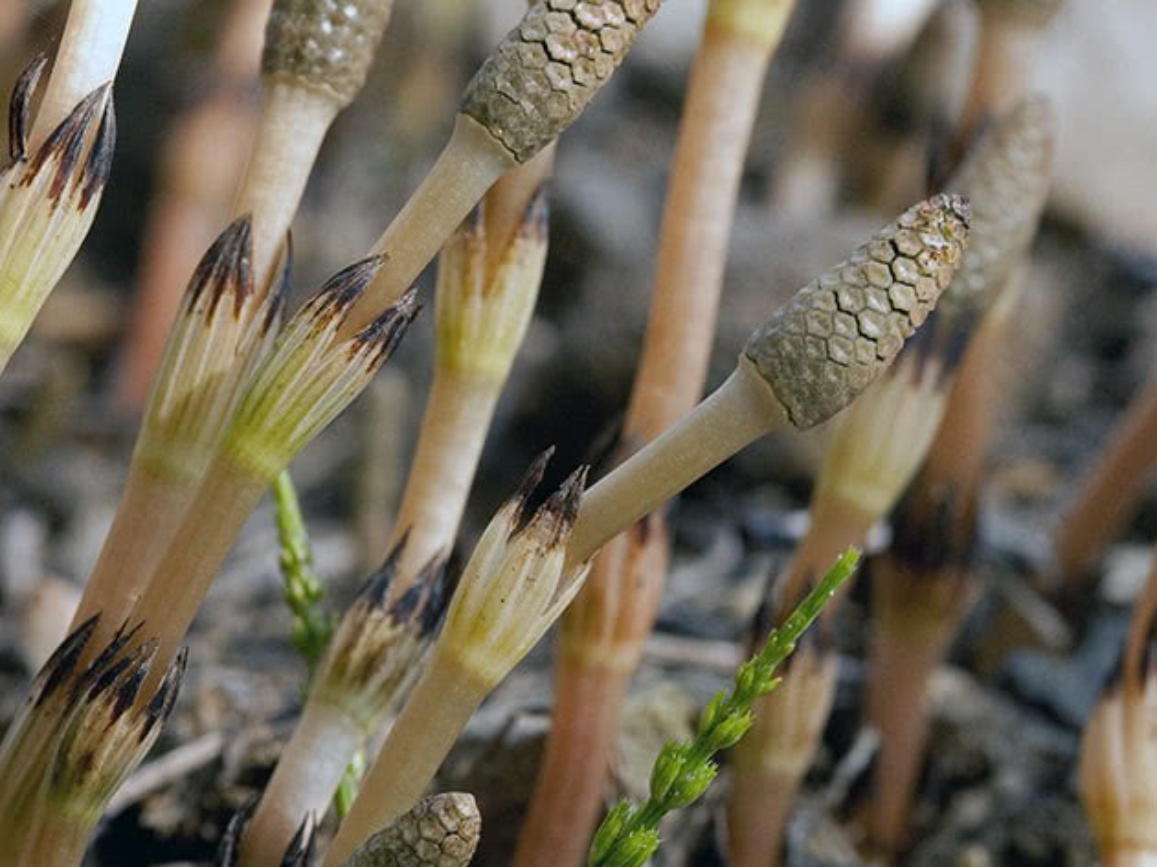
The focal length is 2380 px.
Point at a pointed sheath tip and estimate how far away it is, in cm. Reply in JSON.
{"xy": [68, 144], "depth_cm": 22.6}
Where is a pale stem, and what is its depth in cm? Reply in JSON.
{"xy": [696, 226], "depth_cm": 26.5}
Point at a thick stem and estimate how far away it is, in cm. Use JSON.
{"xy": [676, 460], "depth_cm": 22.4}
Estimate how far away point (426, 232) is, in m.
0.228
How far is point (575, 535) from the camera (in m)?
0.227
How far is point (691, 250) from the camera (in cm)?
26.6
